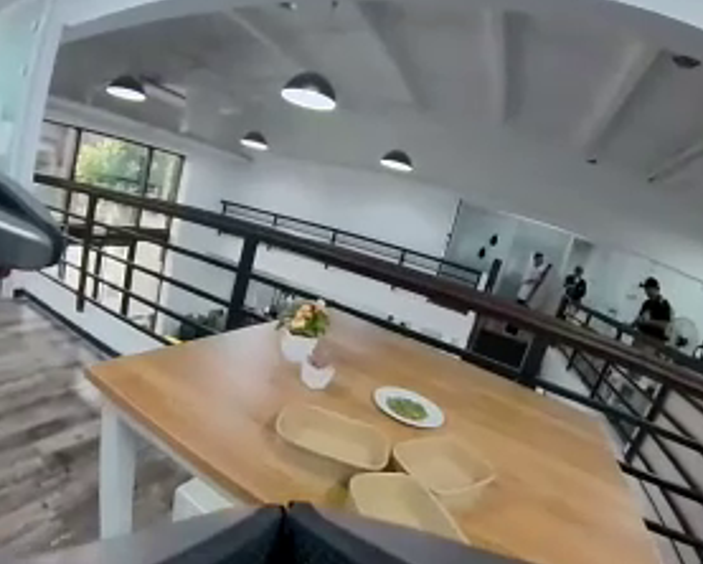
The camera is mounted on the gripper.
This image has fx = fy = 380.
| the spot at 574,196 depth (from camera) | 19 feet. |
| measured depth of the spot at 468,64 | 15 feet. |
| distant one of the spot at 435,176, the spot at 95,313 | The spot at 435,176. |
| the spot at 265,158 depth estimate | 23 feet. |
